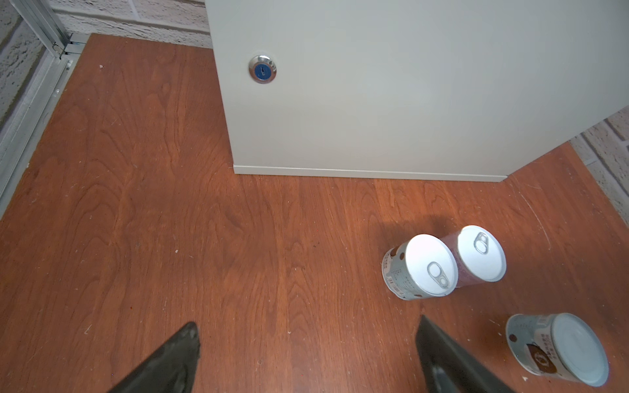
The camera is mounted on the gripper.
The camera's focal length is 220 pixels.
How much distance separates the camera from the white-lidded can near (x=420, y=272)? 11.1in
Is the gripper currently to the right of the white-lidded can near (x=420, y=272), so that it must move left? No
In the end effector's frame, what is the left/right and up/down move toward the round lock near (x=263, y=70)? 1.6in to the left, 4.0in up
How far ahead of your fingertips is the round lock near (x=263, y=70), counting only the way the gripper faces? 7.2in
